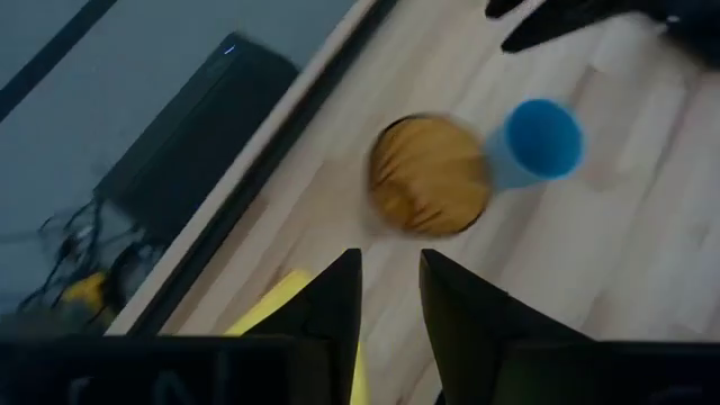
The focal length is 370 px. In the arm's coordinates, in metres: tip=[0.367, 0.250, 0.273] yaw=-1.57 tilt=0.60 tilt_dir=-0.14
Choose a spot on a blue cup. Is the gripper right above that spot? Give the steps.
Blue cup: pixel (533, 147)
Going straight down, the gripper lands at: (348, 289)
Gap right in the image: about 0.197 m
Gap up in the image: about 0.147 m
Image right, in the arm's axes = (cos(yaw), sin(yaw)) = (cos(-1.57), sin(-1.57)) = (0.001, -1.000)
Image up, in the arm's axes = (-sin(yaw), cos(yaw)) = (1.000, 0.001)
Move = gap right * image right + gap up * image up = 0.197 * (0.001, -1.000) + 0.147 * (1.000, 0.001) = (0.147, -0.197) m
Goal = tip + move = (0.367, 0.250) + (0.147, -0.197) = (0.514, 0.053) m
Length of the move = sqrt(0.147^2 + (-0.197)^2) = 0.246 m
Lined up (within 0.02 m)? 0.246 >= 0.02, so no
